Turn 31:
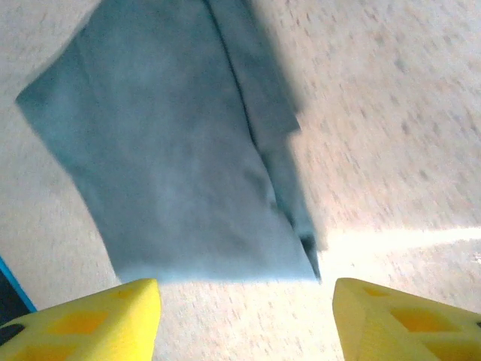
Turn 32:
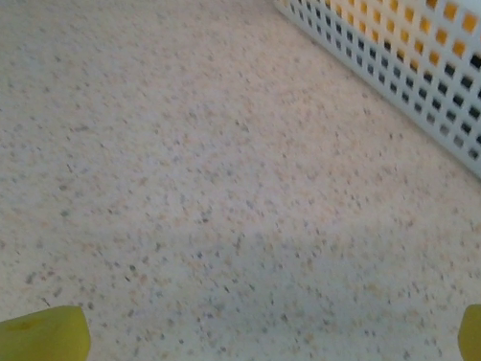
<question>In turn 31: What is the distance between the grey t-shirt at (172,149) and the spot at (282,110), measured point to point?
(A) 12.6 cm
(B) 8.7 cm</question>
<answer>(B)</answer>
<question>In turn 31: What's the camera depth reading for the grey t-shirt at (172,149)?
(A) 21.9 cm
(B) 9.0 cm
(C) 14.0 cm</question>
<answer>(A)</answer>
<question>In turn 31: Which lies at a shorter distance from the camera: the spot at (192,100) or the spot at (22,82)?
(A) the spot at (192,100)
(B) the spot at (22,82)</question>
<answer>(A)</answer>
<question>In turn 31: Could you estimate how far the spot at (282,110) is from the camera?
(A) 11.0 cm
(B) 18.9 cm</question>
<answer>(B)</answer>
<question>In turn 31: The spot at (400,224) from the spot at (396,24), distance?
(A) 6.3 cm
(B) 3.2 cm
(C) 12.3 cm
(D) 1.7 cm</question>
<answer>(C)</answer>
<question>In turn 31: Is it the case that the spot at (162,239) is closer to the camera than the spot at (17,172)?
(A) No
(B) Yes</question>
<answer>(B)</answer>
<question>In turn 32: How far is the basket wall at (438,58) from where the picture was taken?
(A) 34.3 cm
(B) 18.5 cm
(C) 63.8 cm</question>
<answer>(B)</answer>
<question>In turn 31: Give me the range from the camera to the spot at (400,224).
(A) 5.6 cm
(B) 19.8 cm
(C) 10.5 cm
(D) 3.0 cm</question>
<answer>(B)</answer>
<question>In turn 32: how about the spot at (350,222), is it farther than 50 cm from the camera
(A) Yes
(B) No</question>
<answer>(B)</answer>
